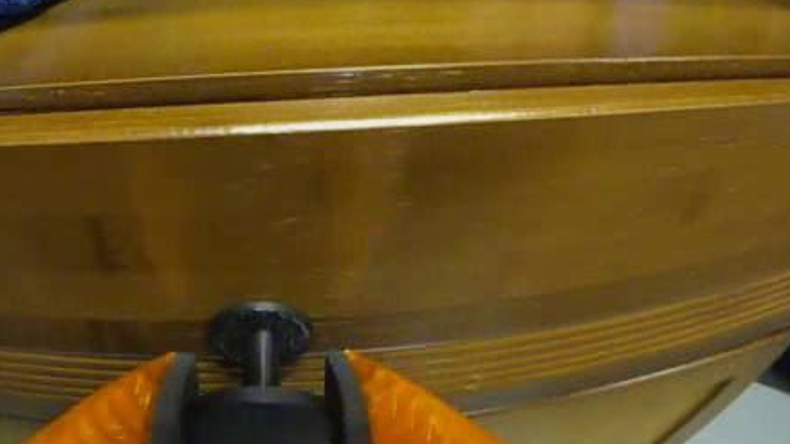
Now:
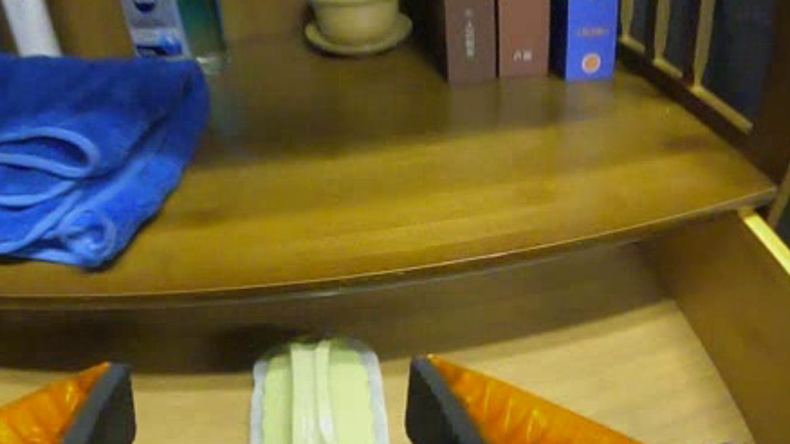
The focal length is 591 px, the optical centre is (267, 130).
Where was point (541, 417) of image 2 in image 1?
on the gripper
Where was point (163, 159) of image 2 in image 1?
out of view
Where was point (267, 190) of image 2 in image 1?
out of view
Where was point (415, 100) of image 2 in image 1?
out of view
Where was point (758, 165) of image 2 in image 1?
out of view
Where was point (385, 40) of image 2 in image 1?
out of view
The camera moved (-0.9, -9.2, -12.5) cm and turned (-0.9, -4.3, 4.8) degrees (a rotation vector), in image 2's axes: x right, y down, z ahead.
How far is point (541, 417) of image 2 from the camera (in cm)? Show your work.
Match in image 1: it moves with the camera, so can't triangulate
Depth by eye ≈ 9.8 cm
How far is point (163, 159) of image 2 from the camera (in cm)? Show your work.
Match in image 1: out of view, so can't triangulate
Depth by eye ≈ 33.6 cm
